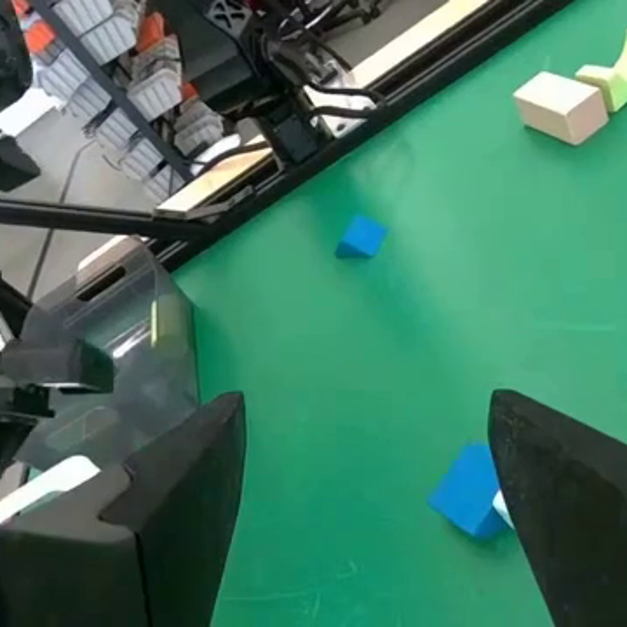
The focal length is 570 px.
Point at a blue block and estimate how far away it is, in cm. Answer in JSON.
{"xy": [465, 493], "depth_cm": 26.3}
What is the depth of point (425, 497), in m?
0.30
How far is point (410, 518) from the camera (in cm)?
29.5
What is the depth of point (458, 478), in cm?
26.9
